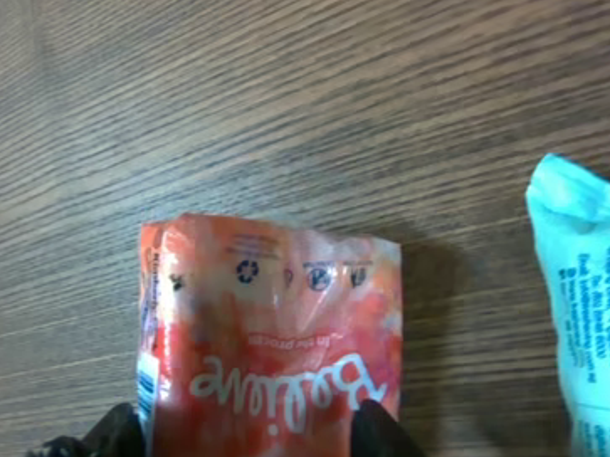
- camera depth of the spot at column 59, row 54: 192 millimeters
- the spot at column 54, row 36 depth: 194 millimeters
- point-to-point distance the spot at column 10, row 293–the spot at column 313, row 259: 139 millimeters
- extra camera distance the spot at column 10, row 293 compared to the spot at column 313, row 259: 83 millimeters
- Euclidean the spot at column 155, row 452–the spot at column 54, row 36: 165 millimeters
- closest between the spot at column 155, row 452 and the spot at column 125, row 367: The spot at column 155, row 452
